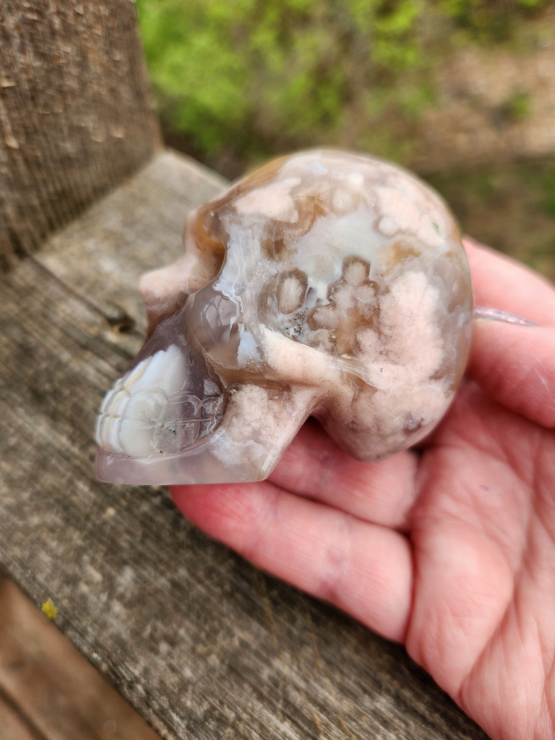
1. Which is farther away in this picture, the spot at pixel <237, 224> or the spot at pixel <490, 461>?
spot at pixel <490, 461>
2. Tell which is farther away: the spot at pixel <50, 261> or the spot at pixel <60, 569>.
spot at pixel <50, 261>
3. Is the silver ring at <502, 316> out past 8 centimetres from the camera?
yes
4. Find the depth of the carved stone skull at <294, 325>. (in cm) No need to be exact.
12
